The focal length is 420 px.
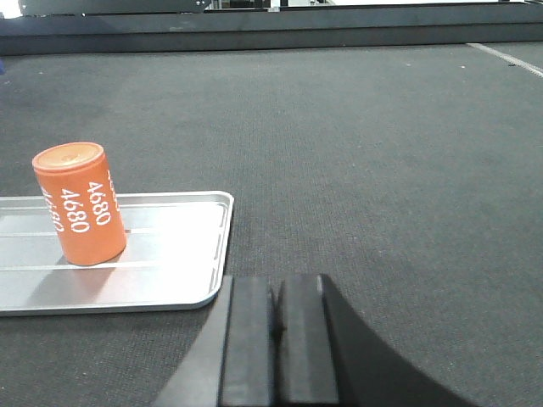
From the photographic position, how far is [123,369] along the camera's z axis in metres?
0.237

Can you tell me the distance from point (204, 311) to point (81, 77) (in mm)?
654

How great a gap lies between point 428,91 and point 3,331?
0.623 m

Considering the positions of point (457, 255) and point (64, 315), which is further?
point (457, 255)

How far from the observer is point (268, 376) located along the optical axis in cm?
7.8

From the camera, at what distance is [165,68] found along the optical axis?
2.726 ft

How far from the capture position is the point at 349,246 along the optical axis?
32.8 cm

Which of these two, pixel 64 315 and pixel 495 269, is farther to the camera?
pixel 495 269

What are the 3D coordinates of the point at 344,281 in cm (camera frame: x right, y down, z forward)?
(5.1, 6.5, 29.4)

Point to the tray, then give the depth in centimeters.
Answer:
(169,264), 31.2 centimeters

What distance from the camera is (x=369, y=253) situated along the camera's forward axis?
1.045 feet

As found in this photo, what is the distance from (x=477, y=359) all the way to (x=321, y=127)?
0.357 metres

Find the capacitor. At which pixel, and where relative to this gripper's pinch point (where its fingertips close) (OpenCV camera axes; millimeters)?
(80, 204), offset (-130, -19, 166)

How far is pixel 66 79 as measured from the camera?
0.774 m

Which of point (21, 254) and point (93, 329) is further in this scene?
point (21, 254)

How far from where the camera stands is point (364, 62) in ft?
2.718

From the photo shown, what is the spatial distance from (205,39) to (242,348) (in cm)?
94.7

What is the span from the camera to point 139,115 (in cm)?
60.1

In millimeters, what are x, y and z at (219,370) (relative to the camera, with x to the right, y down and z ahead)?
(-10, 34, 79)
